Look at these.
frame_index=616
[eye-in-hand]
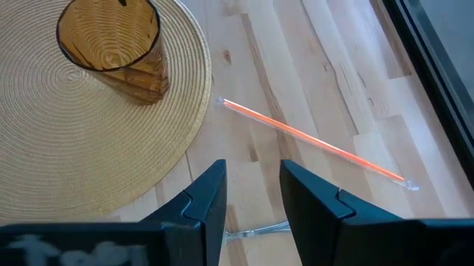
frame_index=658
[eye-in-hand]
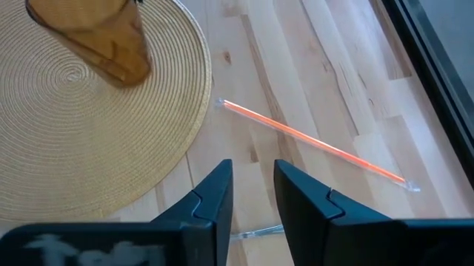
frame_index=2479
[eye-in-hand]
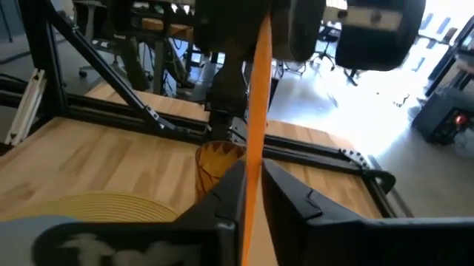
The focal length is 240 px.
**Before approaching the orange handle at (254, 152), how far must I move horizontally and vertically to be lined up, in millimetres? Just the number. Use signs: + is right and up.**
[-2, 9]

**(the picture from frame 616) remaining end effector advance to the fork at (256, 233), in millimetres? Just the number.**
127

